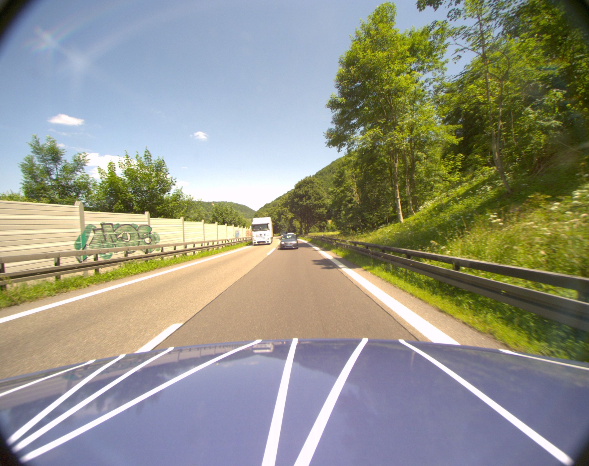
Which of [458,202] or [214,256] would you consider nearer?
[458,202]

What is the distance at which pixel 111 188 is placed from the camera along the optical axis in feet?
49.2

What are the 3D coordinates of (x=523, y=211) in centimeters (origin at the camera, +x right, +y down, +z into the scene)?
(661, -69, 599)

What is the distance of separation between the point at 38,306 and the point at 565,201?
47.5ft

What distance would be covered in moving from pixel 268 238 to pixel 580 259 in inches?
1064

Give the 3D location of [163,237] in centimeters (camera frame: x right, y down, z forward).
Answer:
(-904, 18, 1416)

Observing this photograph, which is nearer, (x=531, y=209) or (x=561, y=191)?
(x=531, y=209)

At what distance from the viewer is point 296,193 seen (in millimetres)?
51263

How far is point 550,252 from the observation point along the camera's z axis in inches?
164

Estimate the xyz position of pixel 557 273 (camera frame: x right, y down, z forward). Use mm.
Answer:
(4555, 662, 3598)

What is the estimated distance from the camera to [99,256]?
26.2ft

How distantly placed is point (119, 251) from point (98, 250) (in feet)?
5.05

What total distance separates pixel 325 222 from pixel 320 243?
28084 millimetres

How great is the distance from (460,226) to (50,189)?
1963 cm

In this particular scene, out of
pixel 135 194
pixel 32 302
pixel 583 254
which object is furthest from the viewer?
pixel 135 194

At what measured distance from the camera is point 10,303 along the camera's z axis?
5126 millimetres

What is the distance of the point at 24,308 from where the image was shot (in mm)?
5205

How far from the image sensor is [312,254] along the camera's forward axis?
1421 centimetres

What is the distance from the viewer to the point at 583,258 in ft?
10.6

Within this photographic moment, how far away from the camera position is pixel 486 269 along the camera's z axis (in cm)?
456

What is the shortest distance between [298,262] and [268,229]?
60.5ft

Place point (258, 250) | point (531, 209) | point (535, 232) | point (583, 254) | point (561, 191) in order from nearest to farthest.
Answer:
point (583, 254) → point (535, 232) → point (531, 209) → point (561, 191) → point (258, 250)

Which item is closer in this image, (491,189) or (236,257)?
(491,189)
